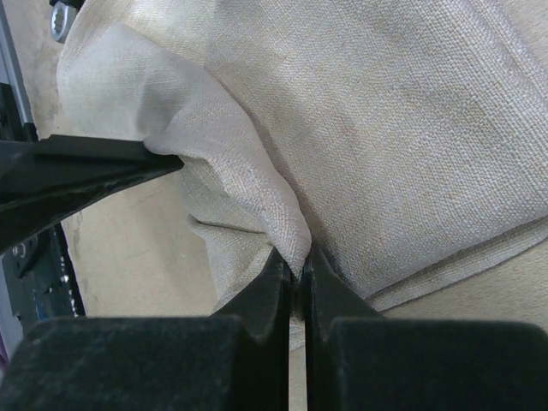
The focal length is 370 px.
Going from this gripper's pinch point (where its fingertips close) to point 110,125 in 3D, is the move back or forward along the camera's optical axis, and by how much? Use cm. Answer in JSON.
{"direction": "forward", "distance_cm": 6.5}

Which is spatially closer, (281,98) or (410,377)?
(410,377)

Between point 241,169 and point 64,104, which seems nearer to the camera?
point 241,169

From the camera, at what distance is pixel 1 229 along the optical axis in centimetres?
11.3

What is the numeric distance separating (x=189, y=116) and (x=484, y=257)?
0.405 feet

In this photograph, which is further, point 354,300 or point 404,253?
point 404,253

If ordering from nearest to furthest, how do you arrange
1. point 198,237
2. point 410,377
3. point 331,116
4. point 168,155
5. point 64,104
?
point 410,377
point 331,116
point 168,155
point 198,237
point 64,104

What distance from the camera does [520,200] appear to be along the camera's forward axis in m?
0.10

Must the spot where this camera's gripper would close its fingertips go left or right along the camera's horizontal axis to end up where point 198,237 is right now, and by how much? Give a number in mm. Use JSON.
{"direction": "left", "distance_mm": 51}

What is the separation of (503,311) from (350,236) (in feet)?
0.18

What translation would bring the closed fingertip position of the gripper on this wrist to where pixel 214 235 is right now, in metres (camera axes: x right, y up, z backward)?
(-0.036, 0.004, -0.016)

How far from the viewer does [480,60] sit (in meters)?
0.10

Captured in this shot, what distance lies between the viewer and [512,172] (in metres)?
0.10

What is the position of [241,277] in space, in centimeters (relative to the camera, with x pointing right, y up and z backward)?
(-1.4, -3.1, -15.9)

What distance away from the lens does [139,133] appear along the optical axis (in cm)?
19.6

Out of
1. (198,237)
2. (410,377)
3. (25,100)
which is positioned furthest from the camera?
(25,100)

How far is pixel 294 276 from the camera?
11.2 centimetres

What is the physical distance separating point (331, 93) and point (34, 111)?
0.35 m

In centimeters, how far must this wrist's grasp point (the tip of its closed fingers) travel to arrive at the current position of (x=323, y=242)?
1.2

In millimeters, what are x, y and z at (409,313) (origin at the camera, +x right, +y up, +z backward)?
(47, -38, -125)

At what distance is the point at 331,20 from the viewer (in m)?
0.14

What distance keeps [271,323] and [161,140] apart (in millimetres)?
113

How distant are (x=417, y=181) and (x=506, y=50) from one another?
4.5 cm

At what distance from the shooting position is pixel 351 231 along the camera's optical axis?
0.440ft

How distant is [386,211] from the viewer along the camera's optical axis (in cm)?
12.6

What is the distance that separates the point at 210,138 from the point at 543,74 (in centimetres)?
11.3

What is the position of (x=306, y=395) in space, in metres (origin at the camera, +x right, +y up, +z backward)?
(0.005, -0.032, -0.061)
